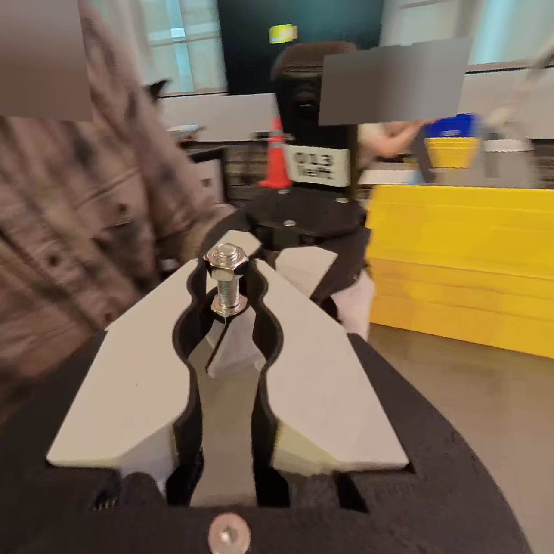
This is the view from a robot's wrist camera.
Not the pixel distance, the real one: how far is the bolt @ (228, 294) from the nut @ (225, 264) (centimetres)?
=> Approximately 1.6 centimeters.
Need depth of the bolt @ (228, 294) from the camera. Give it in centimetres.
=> Approximately 15.1 centimeters.
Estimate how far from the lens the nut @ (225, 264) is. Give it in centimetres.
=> Approximately 14.1 centimeters.
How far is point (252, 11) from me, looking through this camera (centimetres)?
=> Approximately 341.9 centimeters.
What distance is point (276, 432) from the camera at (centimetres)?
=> Approximately 6.9 centimeters.
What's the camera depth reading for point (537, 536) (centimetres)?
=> Approximately 26.0 centimeters.
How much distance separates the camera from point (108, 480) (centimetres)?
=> Approximately 5.5 centimeters.
